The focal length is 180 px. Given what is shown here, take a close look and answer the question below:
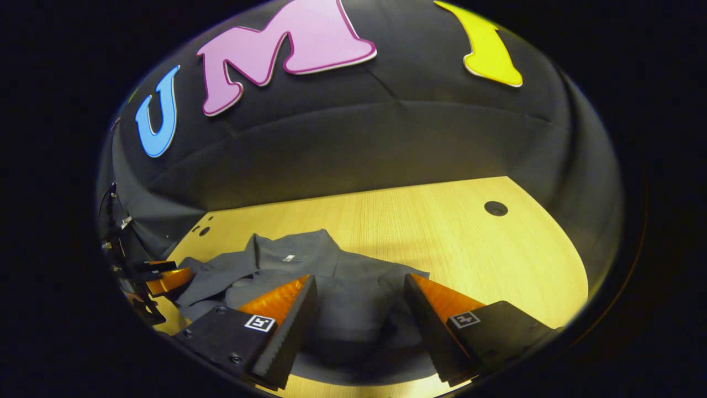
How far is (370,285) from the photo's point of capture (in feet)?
0.689

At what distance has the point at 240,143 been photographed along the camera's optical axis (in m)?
0.318

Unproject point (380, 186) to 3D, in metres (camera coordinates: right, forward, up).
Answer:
(0.063, 0.426, 0.049)

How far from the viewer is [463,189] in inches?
14.55

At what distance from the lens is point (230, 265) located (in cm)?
28.5

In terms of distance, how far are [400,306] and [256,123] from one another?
1.386 feet

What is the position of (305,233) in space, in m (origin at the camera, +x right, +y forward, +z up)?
(-0.096, 0.330, -0.065)

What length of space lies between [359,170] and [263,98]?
270 mm

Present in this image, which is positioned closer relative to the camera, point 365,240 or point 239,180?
point 365,240

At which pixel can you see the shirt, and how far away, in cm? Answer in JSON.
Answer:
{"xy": [310, 260], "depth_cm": 27.5}

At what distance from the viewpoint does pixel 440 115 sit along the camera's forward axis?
264 millimetres

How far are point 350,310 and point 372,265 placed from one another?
0.285 feet

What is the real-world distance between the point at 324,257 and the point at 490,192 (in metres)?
0.407

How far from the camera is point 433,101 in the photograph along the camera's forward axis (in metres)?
0.243

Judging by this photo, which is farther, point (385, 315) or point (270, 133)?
point (270, 133)

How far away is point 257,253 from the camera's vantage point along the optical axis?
12.10 inches

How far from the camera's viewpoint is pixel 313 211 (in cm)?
42.6

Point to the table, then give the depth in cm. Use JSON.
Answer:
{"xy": [469, 237], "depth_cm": 25.2}

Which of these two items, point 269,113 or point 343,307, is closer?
point 343,307
